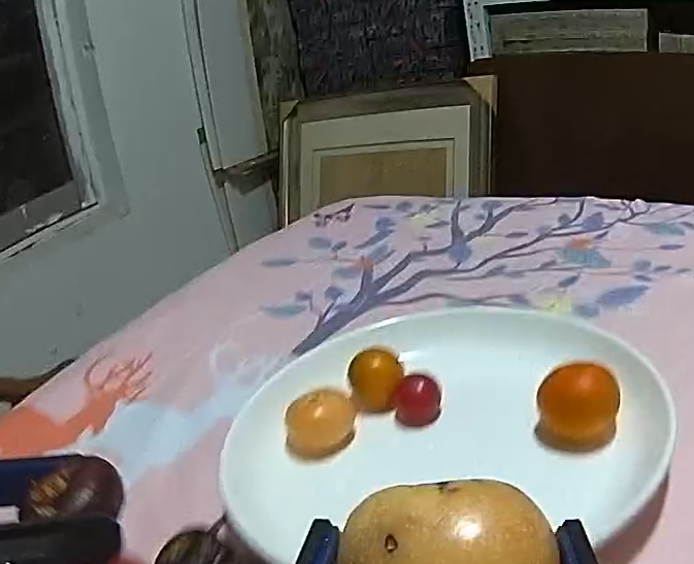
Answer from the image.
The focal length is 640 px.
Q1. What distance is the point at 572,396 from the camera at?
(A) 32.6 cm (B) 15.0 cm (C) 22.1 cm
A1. (A) 32.6 cm

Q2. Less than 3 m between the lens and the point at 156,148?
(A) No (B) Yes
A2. (B) Yes

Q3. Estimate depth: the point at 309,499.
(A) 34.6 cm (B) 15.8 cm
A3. (A) 34.6 cm

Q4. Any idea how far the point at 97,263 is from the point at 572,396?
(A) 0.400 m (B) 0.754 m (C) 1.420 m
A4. (C) 1.420 m

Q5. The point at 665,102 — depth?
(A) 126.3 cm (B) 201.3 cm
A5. (A) 126.3 cm

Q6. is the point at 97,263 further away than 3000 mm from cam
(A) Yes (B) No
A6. (B) No

